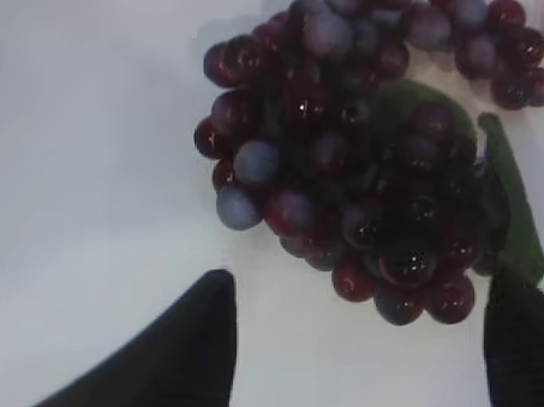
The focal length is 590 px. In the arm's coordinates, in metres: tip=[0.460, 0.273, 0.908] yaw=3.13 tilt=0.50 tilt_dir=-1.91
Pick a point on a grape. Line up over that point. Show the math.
Grape: at (369, 142)
Going straight down, the gripper lands at: (307, 264)
Offset right in the image ≈ 0.020 m
Offset up in the image ≈ 0.046 m
Image right, in the arm's axes = (cos(yaw), sin(yaw)) = (cos(3.13), sin(3.13)) = (-1.000, 0.012)
Image up, in the arm's axes = (-sin(yaw), cos(yaw)) = (-0.012, -1.000)
Move = offset right × image right + offset up × image up = 0.020 × (-1.000, 0.012) + 0.046 × (-0.012, -1.000) = (-0.021, -0.046) m
Target = tip + move = (0.460, 0.273) + (-0.021, -0.046) = (0.439, 0.227) m
Length of the move = √((-0.021)² + (-0.046)²) = 0.051 m
Lined up to begin with (within 0.02 m)? 0.051 ≥ 0.02, so no
